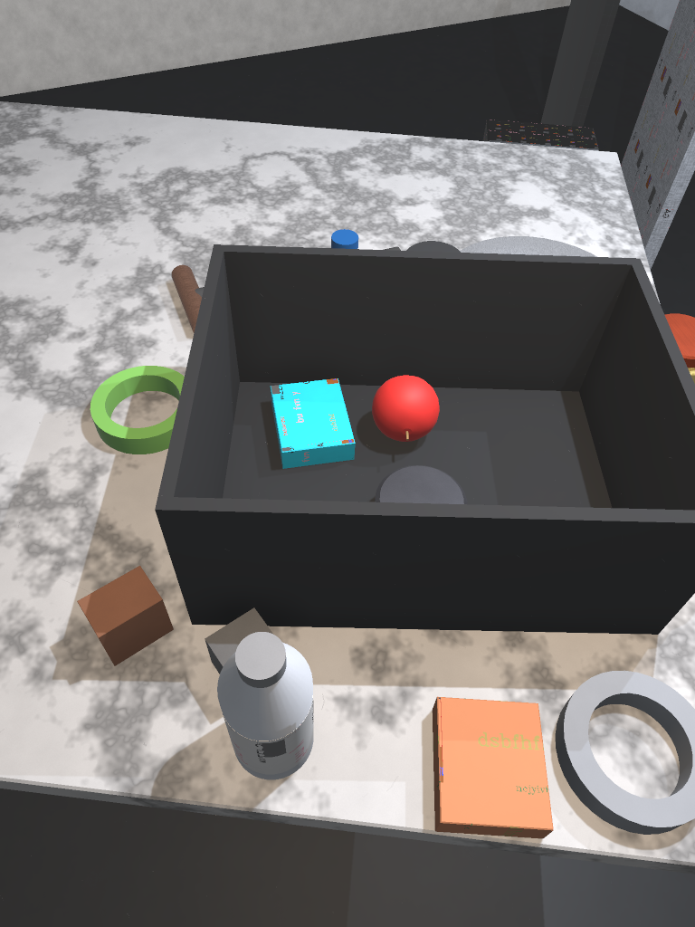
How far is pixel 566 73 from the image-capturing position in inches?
98.71

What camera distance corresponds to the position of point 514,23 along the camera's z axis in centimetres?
365.1

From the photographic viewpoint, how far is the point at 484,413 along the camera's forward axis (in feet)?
2.452

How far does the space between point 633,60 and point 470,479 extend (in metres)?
3.600

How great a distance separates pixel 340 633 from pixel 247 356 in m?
0.315

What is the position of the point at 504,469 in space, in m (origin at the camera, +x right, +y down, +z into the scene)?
(0.159, 0.006, 0.699)

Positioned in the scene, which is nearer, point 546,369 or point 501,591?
point 501,591

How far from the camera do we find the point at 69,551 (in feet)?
2.055

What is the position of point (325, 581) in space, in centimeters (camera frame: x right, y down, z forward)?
(-1.7, 9.0, 52.7)

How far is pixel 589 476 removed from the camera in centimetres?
69.7

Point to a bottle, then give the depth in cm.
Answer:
[268,706], 42.1 cm

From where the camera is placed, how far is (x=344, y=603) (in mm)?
554

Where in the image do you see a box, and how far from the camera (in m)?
(490, 769), 0.493 m

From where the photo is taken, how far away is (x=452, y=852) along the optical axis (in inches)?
47.51

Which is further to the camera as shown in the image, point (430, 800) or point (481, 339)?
point (481, 339)

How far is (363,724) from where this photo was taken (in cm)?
53.8

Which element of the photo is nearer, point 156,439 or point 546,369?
point 156,439

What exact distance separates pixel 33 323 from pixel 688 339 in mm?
720

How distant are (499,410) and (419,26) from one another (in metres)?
3.548
